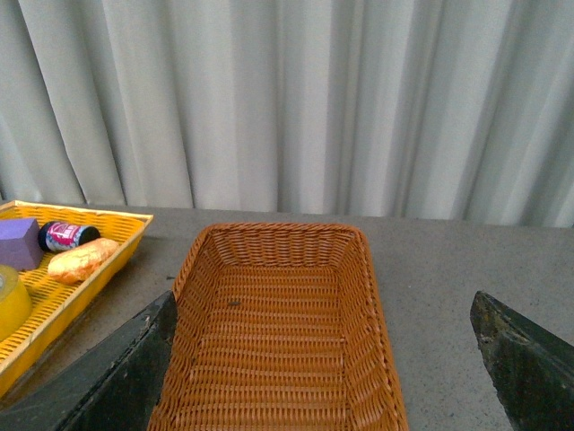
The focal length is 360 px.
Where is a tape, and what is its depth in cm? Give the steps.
Location: (14, 300)
Endpoints: (16, 269), (16, 330)
Apparent size = 330 - 269 = 61 px
Actual size ≈ 7.9 cm
Distance from the camera = focal length * actual size / apparent size = 360 * 7.9 / 61 = 46.6 cm
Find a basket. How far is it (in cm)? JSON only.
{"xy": [282, 346], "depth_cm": 41.1}
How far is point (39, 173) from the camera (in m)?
0.699
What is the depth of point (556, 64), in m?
0.538
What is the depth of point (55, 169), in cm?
69.5
